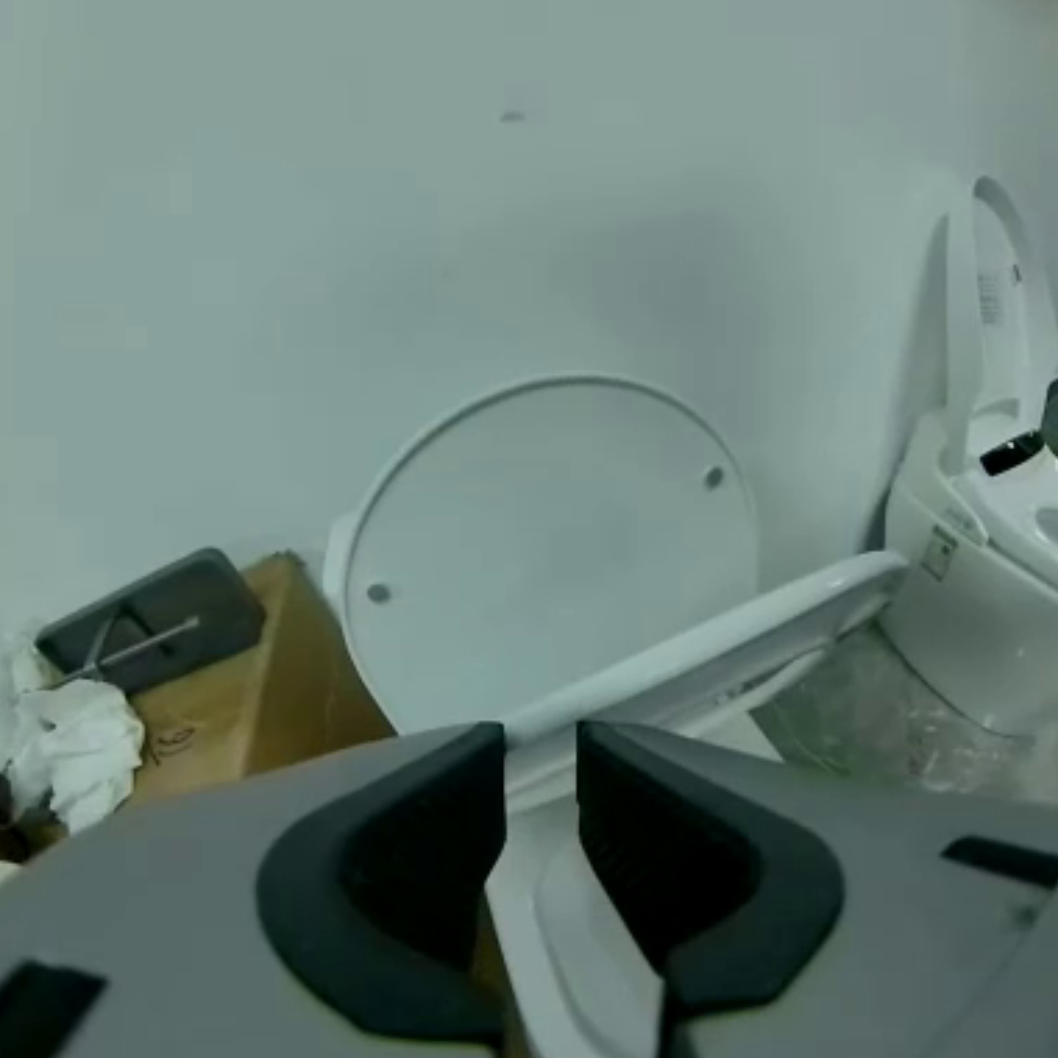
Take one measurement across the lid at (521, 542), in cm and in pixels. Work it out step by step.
Actual size ≈ 33.3 cm
Endpoints: (347, 625), (725, 446)
Size in pixels = √((725 − 347)² + (625 − 446)²) = 418 px
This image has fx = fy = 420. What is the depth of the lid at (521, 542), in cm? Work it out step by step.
Depth = focal length × actual size ÷ size in pixels = 420 × 33.3 ÷ 418 = 33.5 cm
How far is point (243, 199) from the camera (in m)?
0.304
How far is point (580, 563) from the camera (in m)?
0.336
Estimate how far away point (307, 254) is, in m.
0.352
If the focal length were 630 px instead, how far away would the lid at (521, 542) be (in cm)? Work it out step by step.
Depth = focal length × actual size ÷ size in pixels = 630 × 33.3 ÷ 418 = 50.2 cm
